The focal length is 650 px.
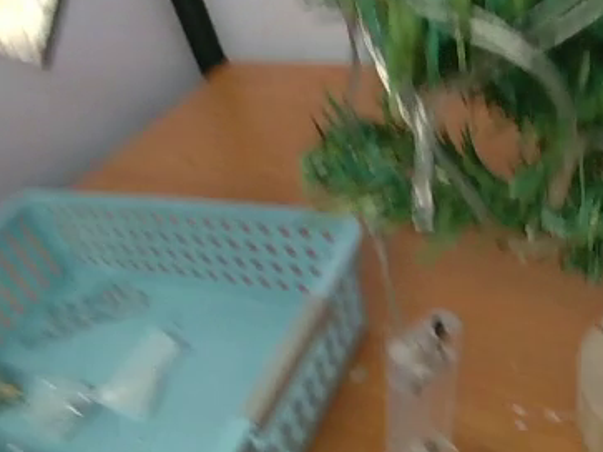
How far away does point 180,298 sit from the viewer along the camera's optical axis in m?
0.489

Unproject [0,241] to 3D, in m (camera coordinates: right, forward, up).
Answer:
(-0.224, 0.488, -0.012)

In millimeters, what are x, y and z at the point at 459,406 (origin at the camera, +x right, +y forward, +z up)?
(88, 354, -100)

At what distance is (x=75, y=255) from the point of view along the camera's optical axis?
1.737 feet

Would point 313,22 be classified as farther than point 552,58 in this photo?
Yes

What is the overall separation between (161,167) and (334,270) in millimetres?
376

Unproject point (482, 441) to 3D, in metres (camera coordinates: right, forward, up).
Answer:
(0.095, 0.332, -0.113)

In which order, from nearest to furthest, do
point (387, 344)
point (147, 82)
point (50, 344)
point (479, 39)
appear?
point (479, 39) → point (387, 344) → point (50, 344) → point (147, 82)

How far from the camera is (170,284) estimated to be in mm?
499

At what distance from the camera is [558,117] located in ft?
0.423

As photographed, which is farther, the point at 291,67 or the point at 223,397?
the point at 291,67

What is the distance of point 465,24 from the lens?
0.422ft

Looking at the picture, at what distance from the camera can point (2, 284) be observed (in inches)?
19.27

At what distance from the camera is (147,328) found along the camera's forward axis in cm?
47.2

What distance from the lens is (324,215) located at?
1.259ft

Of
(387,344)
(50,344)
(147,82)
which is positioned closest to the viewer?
(387,344)

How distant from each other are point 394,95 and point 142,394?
1.073ft

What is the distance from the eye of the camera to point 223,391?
40.6 cm

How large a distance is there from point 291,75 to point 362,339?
432 mm

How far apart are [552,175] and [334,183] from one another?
70mm

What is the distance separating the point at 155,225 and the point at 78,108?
0.360m

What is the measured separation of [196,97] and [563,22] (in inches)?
27.28
